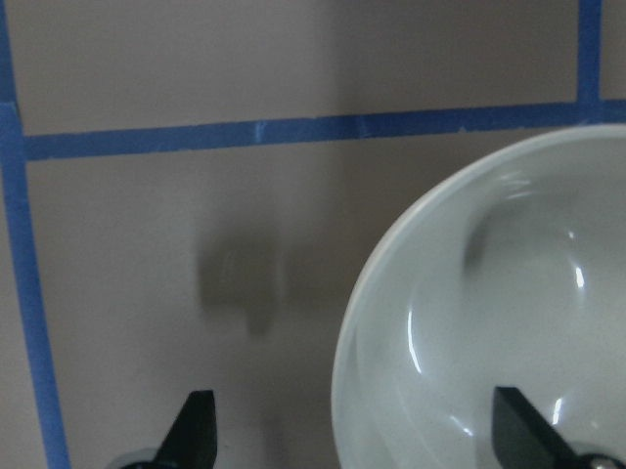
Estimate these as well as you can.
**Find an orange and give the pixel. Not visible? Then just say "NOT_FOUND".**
NOT_FOUND

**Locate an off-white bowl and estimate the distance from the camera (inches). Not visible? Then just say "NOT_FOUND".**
(489,293), 7.8 inches

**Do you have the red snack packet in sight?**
Nope

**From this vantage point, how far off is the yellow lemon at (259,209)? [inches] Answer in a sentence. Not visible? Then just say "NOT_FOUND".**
NOT_FOUND

